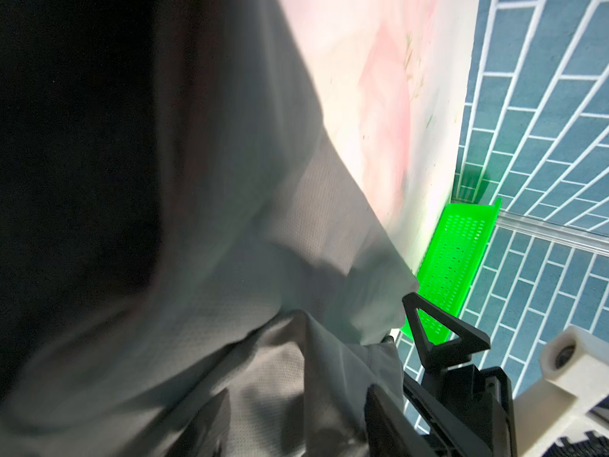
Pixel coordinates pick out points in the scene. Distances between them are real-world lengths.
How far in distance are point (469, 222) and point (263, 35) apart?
63.1 centimetres

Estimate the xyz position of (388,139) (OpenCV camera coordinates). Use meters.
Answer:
(0.058, -0.057, 0.184)

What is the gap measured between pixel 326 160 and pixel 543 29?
1.155 feet

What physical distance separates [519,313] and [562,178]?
1.170ft

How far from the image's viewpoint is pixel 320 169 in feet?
0.389

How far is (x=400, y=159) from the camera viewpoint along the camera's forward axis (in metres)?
0.223

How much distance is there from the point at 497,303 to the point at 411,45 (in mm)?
775

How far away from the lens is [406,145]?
225 millimetres

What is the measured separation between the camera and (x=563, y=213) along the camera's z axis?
0.616m

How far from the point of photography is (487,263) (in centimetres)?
73.5

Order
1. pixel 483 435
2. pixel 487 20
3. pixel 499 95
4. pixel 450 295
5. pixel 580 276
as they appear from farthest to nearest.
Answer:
pixel 580 276 → pixel 450 295 → pixel 499 95 → pixel 487 20 → pixel 483 435

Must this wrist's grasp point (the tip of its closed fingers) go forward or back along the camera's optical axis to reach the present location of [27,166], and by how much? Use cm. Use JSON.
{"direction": "back", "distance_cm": 4.7}

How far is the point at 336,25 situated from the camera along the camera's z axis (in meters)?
0.098

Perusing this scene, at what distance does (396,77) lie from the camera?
16.0 centimetres

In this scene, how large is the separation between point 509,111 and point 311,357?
1.639 feet

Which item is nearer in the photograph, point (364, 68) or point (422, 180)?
point (364, 68)

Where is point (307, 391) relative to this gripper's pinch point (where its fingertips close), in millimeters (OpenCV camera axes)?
(5, 5, 10)

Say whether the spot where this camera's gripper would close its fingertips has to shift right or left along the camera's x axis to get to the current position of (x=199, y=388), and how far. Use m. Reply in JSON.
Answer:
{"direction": "left", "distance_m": 0.034}

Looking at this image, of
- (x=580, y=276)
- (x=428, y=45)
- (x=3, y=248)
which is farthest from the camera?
(x=580, y=276)

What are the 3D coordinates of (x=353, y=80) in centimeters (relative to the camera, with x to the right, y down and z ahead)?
(2.2, -6.2, 12.1)

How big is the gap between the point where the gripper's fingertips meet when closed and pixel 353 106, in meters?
0.121

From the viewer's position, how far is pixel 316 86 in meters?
0.100

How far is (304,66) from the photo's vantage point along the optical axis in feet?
0.298

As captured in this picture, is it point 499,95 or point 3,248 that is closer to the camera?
point 3,248

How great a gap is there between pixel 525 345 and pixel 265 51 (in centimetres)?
89.3

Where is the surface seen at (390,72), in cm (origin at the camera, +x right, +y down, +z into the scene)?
(4.8, -8.0, 15.0)

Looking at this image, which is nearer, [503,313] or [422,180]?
[422,180]
